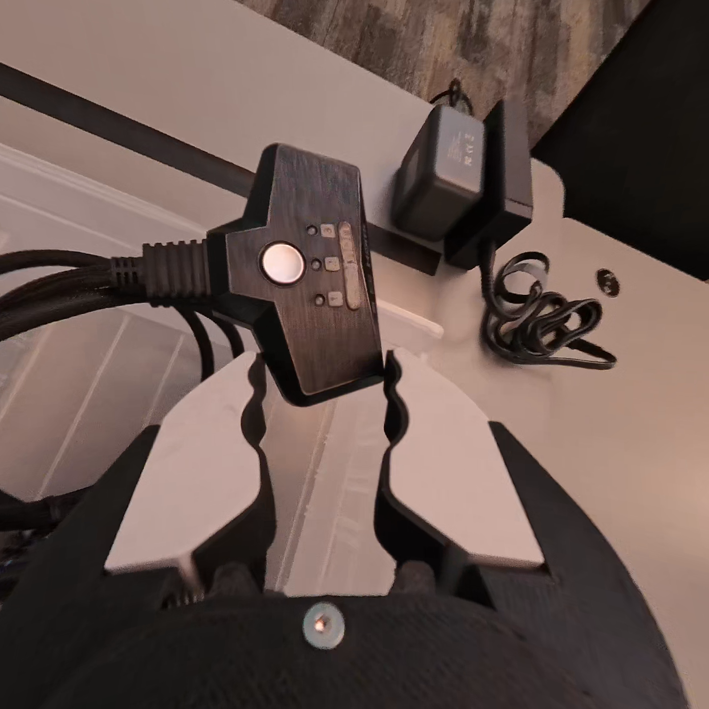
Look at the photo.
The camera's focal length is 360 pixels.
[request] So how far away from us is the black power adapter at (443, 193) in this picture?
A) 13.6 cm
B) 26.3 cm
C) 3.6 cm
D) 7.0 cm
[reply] B) 26.3 cm
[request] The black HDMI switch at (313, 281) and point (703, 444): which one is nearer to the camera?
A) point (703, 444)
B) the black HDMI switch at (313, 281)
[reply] B) the black HDMI switch at (313, 281)
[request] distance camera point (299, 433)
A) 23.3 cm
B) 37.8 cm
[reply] A) 23.3 cm
